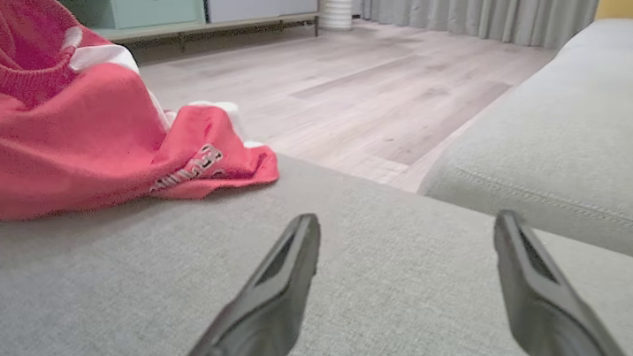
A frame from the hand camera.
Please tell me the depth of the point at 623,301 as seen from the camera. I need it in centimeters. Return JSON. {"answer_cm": 22.2}
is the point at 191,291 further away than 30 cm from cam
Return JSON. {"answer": false}
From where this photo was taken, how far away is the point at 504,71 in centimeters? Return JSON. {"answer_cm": 235.8}
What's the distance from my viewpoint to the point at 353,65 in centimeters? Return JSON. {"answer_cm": 235.6}
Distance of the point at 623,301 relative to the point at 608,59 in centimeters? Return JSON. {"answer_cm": 94.8}
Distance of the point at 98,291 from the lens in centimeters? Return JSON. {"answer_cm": 24.6}
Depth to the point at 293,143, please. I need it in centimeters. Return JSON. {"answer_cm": 140.1}
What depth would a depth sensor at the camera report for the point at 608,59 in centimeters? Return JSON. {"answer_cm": 93.4}
